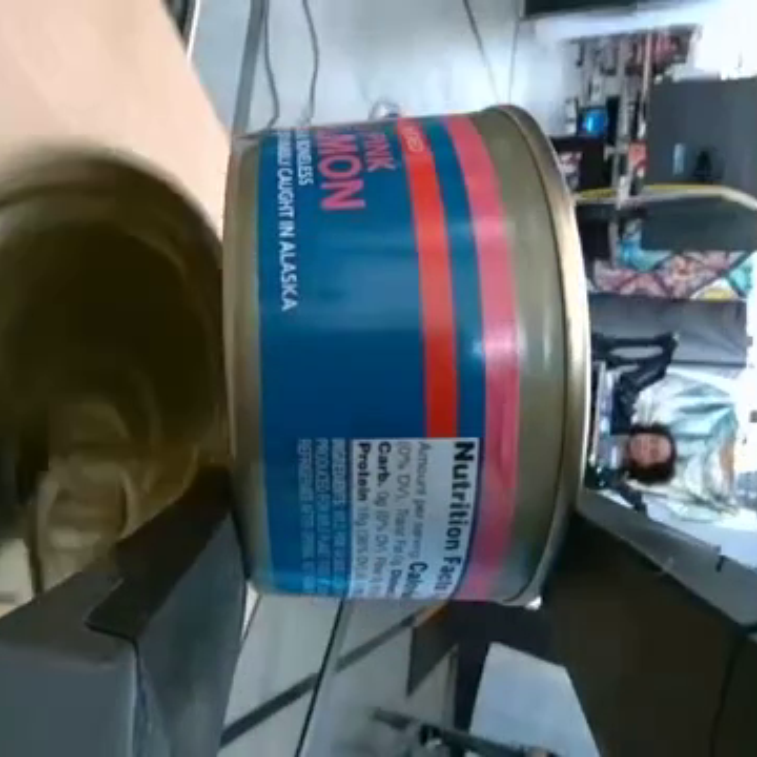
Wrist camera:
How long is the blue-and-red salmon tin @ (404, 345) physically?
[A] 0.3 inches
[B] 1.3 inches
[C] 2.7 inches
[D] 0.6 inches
[C] 2.7 inches
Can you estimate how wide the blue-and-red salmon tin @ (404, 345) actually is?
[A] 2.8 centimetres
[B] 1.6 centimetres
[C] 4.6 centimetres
[C] 4.6 centimetres
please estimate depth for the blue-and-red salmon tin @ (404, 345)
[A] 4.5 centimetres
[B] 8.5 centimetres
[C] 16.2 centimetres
[B] 8.5 centimetres
